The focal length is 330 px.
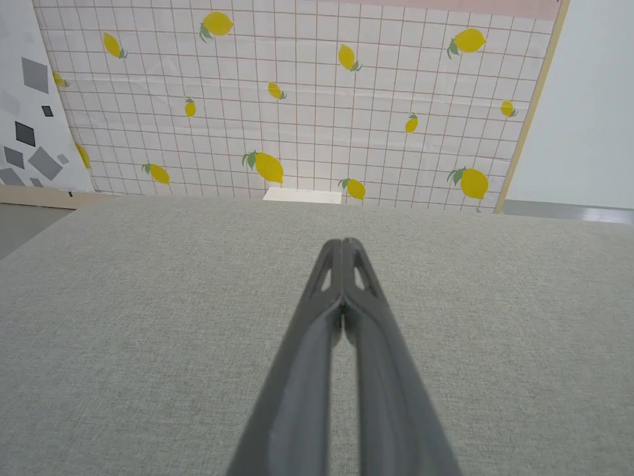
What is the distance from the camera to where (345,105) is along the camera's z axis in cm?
84.1

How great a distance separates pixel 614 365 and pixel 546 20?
81.0 cm

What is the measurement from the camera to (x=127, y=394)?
20.9 centimetres

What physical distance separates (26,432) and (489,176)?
1010mm

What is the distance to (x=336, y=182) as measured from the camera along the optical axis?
0.965 meters

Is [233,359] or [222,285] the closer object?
[233,359]

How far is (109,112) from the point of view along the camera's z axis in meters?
0.918

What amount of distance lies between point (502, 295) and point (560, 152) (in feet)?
3.413

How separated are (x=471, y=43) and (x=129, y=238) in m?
0.818

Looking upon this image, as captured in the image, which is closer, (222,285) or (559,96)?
(222,285)

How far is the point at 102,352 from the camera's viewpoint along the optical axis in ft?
0.773

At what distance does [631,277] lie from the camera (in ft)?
1.010

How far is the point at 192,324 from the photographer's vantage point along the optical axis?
0.255m

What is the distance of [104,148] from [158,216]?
77.3 centimetres

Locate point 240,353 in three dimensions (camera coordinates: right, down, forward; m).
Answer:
(-0.055, 0.081, 0.234)

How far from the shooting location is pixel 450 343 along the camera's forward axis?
238 millimetres

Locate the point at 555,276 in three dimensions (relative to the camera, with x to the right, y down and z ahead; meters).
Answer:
(0.234, 0.037, 0.307)

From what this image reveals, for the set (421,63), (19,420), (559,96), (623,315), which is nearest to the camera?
(19,420)

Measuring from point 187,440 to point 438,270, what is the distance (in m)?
0.242

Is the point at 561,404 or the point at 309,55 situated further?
the point at 309,55

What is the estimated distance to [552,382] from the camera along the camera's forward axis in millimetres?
212

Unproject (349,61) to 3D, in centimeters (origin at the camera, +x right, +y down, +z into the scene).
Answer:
(7.9, -43.7, 78.0)

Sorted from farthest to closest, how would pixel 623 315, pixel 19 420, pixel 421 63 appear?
1. pixel 421 63
2. pixel 623 315
3. pixel 19 420
